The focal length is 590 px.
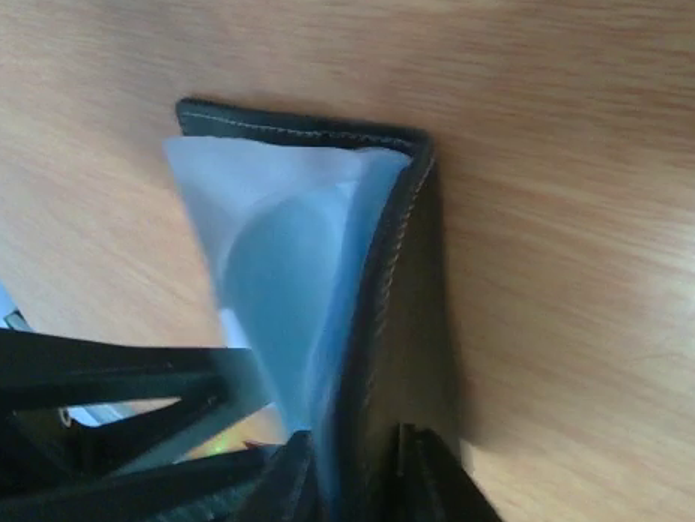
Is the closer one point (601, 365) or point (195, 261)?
point (601, 365)

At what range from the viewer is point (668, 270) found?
0.320 ft

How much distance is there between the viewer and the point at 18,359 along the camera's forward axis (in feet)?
0.445

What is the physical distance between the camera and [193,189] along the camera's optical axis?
161mm

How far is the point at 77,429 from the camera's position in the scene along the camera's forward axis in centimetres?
16.6

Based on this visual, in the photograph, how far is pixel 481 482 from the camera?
0.178 metres

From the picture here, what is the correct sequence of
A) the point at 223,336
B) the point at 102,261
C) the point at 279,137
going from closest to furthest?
the point at 279,137 < the point at 223,336 < the point at 102,261

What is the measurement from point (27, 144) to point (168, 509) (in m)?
0.226

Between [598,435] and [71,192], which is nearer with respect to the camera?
[598,435]

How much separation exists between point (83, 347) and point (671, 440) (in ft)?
0.434

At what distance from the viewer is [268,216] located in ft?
0.445

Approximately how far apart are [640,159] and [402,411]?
2.20 inches

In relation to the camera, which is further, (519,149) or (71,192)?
(71,192)

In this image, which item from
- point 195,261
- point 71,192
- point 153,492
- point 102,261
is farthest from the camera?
point 102,261

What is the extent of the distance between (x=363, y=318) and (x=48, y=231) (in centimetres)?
31.1

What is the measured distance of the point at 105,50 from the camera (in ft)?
0.592

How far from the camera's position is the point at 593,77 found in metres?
0.088

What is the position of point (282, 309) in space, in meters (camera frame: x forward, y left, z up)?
(0.139, 0.015, -0.011)

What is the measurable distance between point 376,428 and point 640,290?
0.056 meters

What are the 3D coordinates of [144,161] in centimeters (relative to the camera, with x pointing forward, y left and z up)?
(20.6, 7.1, 3.5)

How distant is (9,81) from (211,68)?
0.149 meters

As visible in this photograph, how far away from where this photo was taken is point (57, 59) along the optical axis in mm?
206

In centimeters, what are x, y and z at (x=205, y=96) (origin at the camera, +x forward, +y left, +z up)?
(15.9, 3.8, 4.4)
